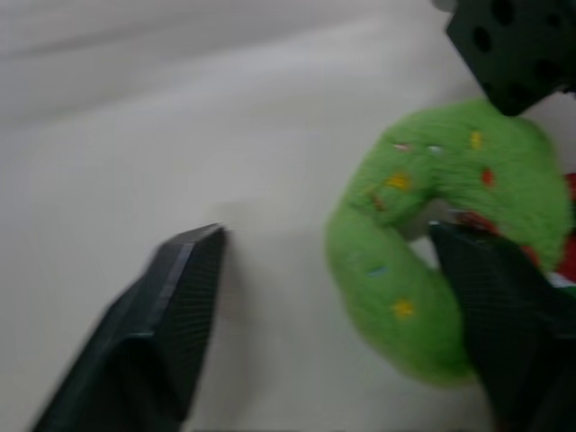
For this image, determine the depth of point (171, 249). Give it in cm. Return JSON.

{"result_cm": 7.6}

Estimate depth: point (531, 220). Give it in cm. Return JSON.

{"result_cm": 8.7}

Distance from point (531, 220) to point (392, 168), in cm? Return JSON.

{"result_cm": 3.6}

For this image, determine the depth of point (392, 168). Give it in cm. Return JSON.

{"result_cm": 9.5}

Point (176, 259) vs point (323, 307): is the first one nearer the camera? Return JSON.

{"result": true}

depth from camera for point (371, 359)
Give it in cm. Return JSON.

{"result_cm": 8.7}

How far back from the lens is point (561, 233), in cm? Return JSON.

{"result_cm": 8.7}

